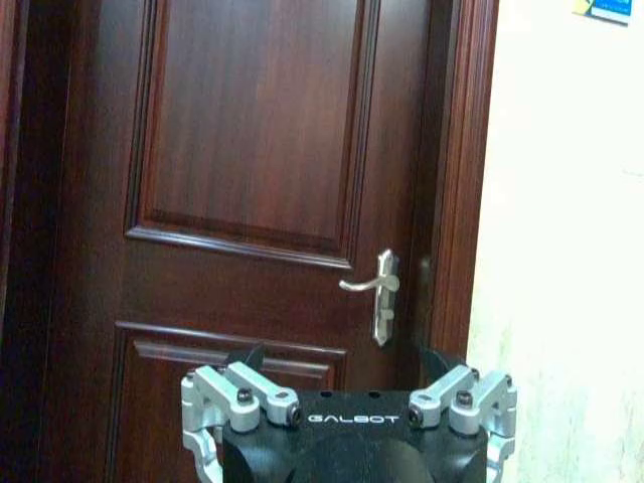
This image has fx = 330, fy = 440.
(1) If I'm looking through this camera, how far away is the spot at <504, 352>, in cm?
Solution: 60.3 centimetres.
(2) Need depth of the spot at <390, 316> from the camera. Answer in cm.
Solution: 66.6 centimetres.
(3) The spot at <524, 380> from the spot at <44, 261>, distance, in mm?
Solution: 885 millimetres.
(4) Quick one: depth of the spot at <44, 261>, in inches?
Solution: 22.7 inches.
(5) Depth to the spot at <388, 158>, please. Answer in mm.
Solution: 679 millimetres.
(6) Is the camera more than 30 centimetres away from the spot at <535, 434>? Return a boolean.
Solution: True
